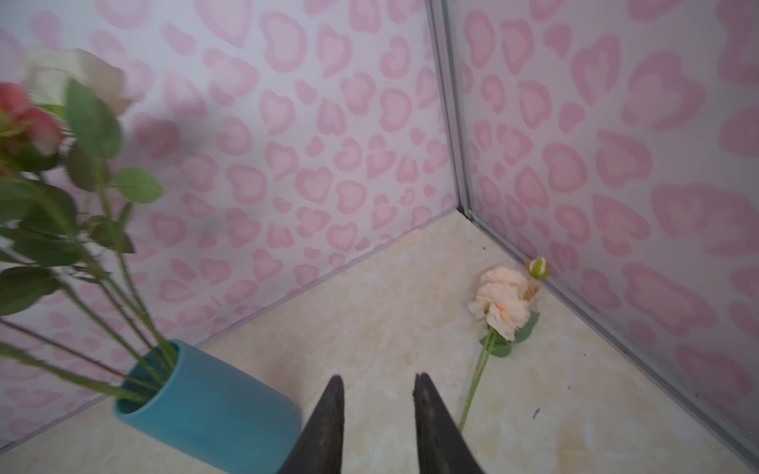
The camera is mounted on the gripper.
- If the blue cylinder vase were slid right in the camera's view with the gripper held still, would the two get closer?
(A) no (B) yes
- (B)
- In a mirrored copy of the camera image, which side of the cream rose at (499, 305) would the blue cylinder vase appear on: left or right?
(A) left (B) right
- (B)
- Reading the picture as a north-up map, is the cream rose at (499, 305) further south than the blue cylinder vase?
(A) no (B) yes
- (A)
- Suppose a haze effect is added that grows stronger toward the top of the picture; which of the blue cylinder vase or the cream rose at (499, 305) looks hazier?
(A) the blue cylinder vase (B) the cream rose
- (B)
